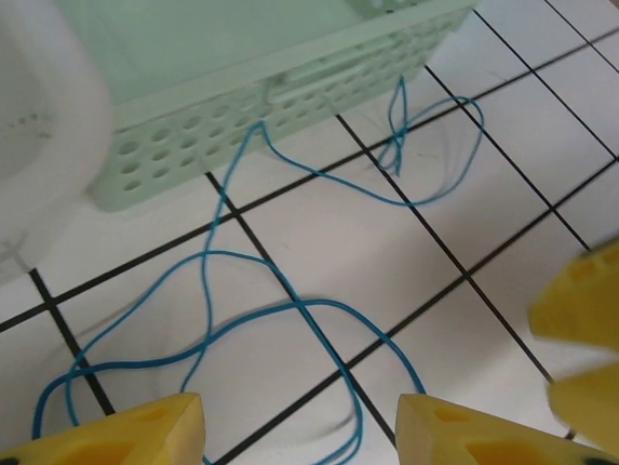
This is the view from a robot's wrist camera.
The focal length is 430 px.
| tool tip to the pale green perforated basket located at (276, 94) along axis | 15.0 cm |
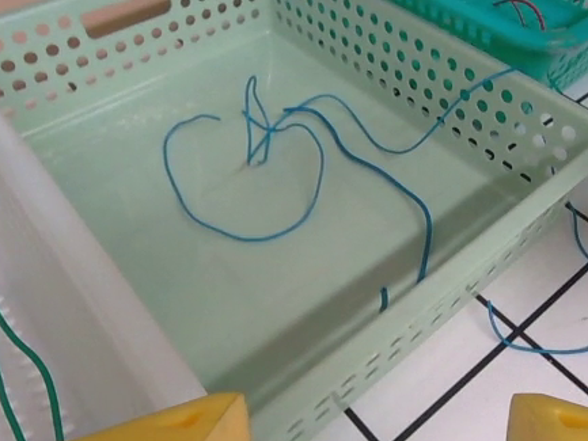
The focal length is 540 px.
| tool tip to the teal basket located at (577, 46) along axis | 24.6 cm |
